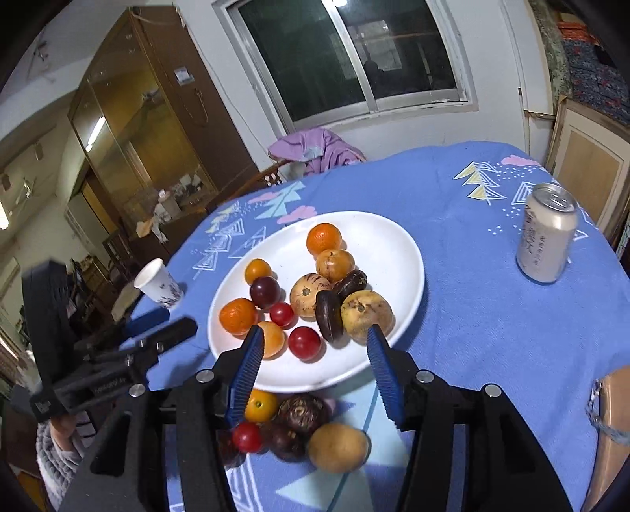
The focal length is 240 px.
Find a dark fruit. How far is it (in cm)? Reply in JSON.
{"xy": [263, 290], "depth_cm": 27.3}
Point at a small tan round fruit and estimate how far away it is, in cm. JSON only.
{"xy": [338, 448], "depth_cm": 13.5}
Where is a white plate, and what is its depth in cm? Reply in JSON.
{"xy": [384, 249], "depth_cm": 28.3}
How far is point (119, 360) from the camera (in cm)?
10.7
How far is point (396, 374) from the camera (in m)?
0.076
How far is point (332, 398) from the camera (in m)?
0.193
